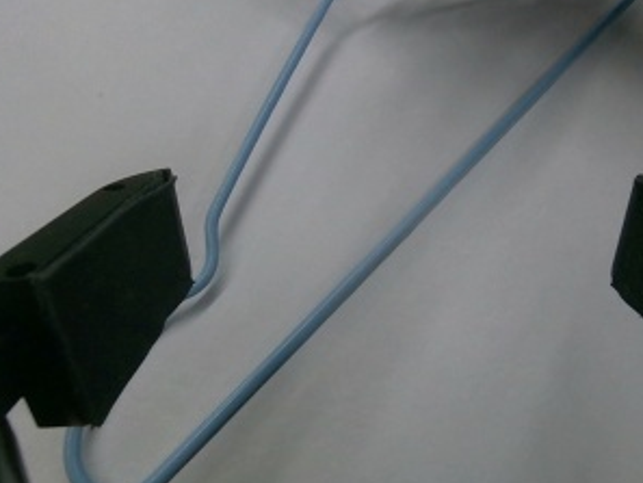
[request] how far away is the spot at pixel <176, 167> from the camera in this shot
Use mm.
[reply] 188 mm.
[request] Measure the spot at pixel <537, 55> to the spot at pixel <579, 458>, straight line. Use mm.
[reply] 191 mm.
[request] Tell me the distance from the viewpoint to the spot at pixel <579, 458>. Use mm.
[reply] 142 mm.
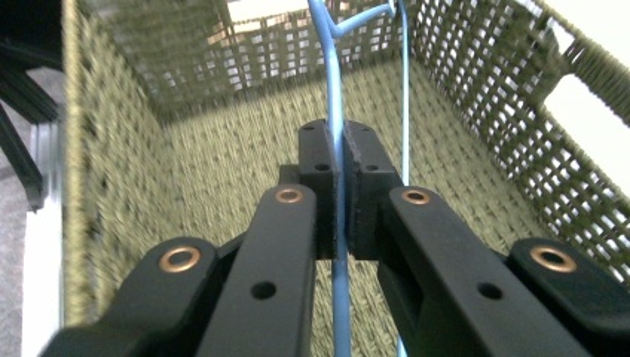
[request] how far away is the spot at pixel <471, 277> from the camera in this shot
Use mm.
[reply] 56 mm.
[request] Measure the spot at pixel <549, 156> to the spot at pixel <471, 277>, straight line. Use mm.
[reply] 203 mm.
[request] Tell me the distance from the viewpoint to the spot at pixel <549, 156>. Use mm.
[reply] 210 mm.
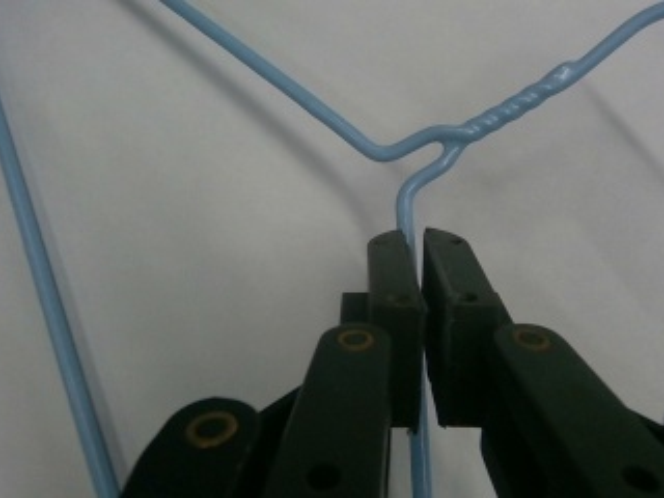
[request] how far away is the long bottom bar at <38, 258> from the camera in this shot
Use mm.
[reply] 137 mm.
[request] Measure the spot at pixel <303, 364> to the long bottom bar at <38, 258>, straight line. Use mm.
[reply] 83 mm.
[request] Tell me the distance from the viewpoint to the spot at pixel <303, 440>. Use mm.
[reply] 52 mm.
